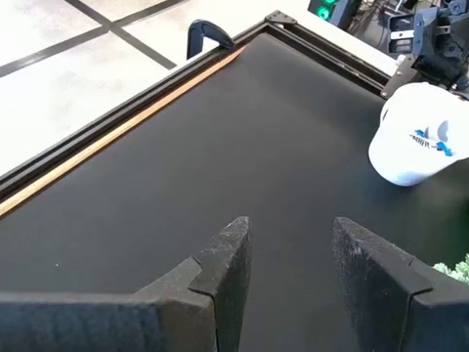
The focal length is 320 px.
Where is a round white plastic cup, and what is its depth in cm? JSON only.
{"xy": [424, 109], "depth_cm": 54.0}
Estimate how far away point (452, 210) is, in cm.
54.7
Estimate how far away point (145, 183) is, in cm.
44.5
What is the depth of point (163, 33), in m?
2.070
